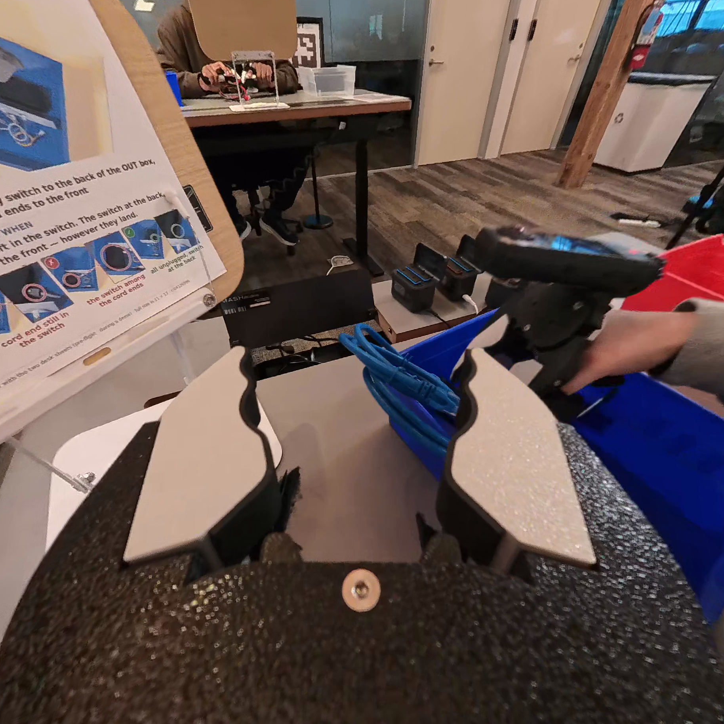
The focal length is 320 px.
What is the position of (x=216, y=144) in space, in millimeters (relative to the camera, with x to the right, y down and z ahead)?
(-581, -859, 1279)

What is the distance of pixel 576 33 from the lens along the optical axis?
367.6 cm

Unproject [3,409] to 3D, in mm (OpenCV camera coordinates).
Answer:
(-230, 31, 201)

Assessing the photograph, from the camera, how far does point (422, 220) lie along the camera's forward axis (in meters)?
2.730

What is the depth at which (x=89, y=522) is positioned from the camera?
6.1 cm

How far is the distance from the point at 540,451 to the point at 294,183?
66.01 inches

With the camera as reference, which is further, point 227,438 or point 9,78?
point 9,78

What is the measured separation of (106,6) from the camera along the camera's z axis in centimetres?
22.6

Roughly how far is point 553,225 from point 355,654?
3.207 m

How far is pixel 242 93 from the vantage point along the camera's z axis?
131.6 centimetres

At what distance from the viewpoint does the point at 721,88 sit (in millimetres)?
3512

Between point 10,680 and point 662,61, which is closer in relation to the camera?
point 10,680

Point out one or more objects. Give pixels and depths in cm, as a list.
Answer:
- bench (327, 420): 39.8 cm

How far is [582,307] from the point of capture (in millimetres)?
231

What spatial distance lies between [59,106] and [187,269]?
0.122 m

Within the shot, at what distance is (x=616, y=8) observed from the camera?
3.690 meters

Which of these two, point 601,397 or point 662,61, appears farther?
point 662,61

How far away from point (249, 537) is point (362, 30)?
419.2 centimetres
